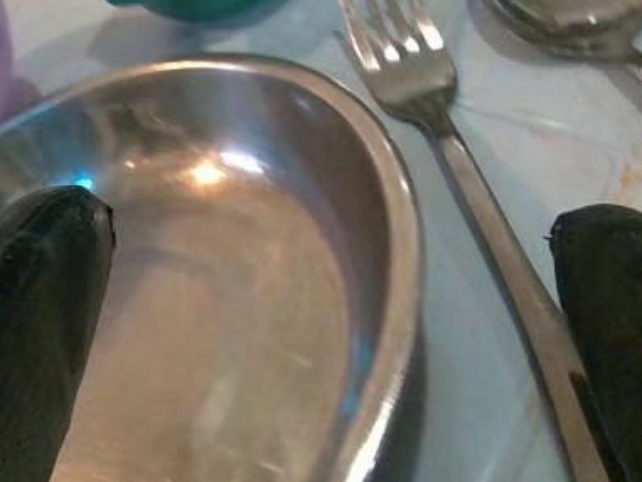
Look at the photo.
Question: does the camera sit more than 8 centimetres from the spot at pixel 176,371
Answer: yes

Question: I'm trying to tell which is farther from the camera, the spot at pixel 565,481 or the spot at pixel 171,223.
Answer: the spot at pixel 171,223

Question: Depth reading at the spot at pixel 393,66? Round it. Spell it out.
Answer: eighteen centimetres

